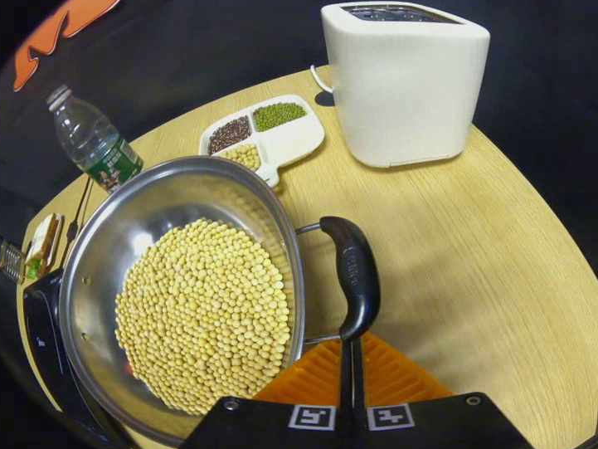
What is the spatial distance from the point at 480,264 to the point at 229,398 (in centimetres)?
20.7

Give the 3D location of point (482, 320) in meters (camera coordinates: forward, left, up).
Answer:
(0.156, -0.132, -0.080)

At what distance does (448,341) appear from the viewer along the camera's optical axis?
6.22 inches

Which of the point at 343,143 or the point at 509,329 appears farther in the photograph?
the point at 343,143

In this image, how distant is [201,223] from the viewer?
26.8 cm

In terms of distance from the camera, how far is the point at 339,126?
322 mm

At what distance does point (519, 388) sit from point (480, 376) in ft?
0.125

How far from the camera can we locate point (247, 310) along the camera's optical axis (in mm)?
211

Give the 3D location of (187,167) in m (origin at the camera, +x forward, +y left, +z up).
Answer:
(0.238, 0.105, 0.061)

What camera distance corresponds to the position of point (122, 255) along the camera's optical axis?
0.874 ft

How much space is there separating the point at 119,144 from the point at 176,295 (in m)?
0.197

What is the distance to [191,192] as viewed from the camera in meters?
0.258

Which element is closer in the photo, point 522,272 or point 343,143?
point 522,272

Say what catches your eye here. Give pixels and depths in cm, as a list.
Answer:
- wooden table (495,262): 17.9 cm

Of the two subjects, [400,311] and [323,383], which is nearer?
[323,383]

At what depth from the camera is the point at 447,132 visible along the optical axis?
0.215 m

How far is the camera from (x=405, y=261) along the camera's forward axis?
8.07 inches

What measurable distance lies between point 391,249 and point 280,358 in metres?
0.133
